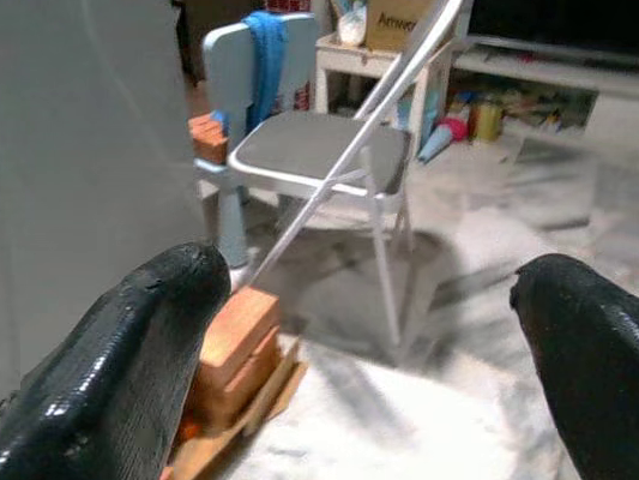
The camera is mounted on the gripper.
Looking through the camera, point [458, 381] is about 1053 millimetres away.
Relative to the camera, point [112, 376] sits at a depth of 62 millimetres.
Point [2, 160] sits 460 millimetres from the camera.
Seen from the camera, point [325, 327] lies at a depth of 1180 millimetres.
